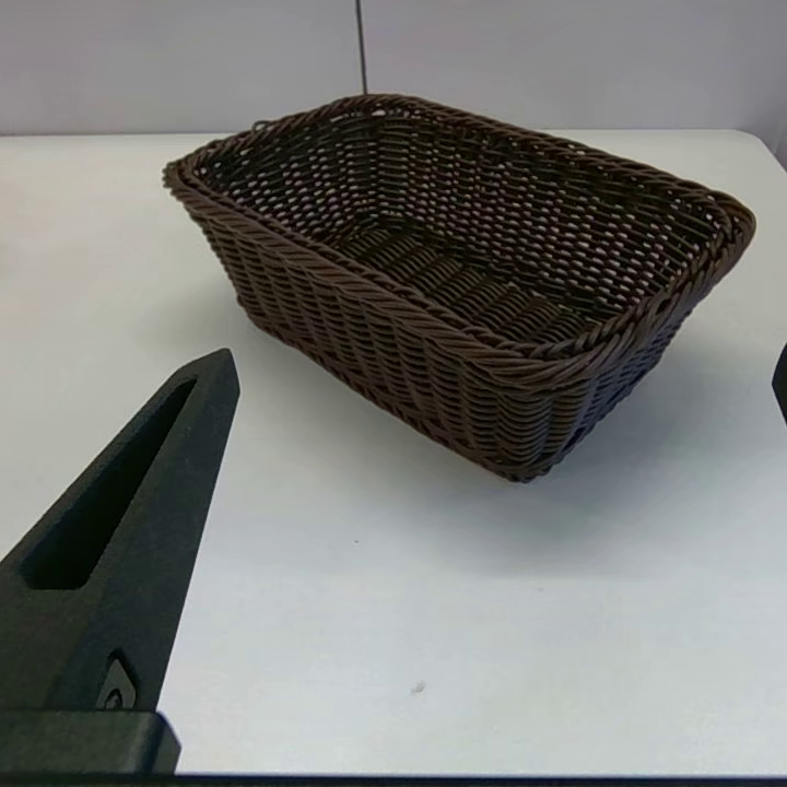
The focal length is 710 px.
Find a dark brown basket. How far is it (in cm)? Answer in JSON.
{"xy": [479, 260], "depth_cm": 54.6}
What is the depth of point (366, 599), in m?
0.34
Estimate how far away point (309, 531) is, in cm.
37.6
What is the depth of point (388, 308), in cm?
34.3
